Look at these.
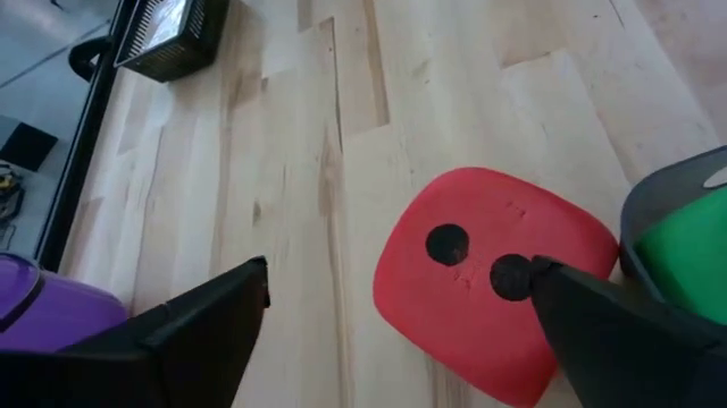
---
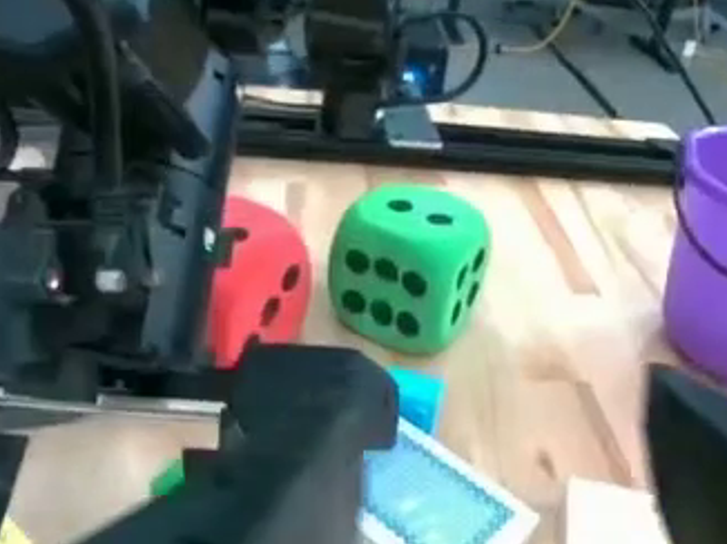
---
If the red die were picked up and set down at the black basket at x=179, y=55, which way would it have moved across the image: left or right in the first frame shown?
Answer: left
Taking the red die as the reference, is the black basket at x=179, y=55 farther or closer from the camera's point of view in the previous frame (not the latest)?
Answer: farther
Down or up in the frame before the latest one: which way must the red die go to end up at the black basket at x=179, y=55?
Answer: up
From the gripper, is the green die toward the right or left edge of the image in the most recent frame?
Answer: left
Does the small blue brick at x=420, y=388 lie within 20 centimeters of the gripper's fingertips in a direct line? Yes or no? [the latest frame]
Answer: no
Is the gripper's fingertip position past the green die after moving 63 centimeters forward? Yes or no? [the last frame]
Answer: yes
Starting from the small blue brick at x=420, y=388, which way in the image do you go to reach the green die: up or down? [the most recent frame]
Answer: up
